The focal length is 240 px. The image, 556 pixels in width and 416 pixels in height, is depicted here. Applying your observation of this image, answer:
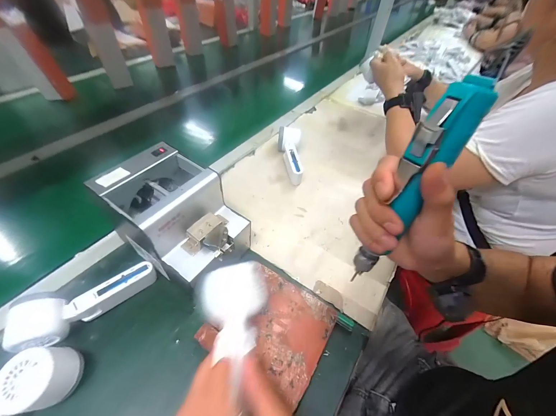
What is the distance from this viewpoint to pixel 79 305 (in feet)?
1.006

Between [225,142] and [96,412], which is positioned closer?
[96,412]

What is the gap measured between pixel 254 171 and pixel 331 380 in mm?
409

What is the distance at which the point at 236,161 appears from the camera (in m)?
0.561

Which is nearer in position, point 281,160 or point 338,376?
point 338,376

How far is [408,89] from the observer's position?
0.655m

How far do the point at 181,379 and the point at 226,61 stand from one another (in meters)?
1.471

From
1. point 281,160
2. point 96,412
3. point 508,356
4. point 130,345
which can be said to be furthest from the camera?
point 508,356

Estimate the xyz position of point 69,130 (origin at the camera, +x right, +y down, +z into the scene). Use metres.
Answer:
(-0.659, -0.246, 0.761)

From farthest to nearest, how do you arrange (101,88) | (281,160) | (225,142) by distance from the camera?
(225,142) > (101,88) > (281,160)

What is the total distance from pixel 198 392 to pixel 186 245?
17.8 centimetres

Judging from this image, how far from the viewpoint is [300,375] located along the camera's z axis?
280 mm

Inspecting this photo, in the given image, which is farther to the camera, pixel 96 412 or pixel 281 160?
pixel 281 160

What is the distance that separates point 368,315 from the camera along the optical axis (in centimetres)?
36.5

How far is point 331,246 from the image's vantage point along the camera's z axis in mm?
438

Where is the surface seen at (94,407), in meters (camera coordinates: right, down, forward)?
(-0.209, 0.227, 0.273)

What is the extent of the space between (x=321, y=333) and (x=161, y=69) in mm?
1029

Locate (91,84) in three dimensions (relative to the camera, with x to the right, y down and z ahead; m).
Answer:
(-0.793, -0.526, 1.021)

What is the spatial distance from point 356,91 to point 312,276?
33.65 inches

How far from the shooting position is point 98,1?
0.639 metres

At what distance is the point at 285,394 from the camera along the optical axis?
26.9 centimetres

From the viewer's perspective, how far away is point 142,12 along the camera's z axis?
79.8 cm

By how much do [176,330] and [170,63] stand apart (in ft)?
3.025
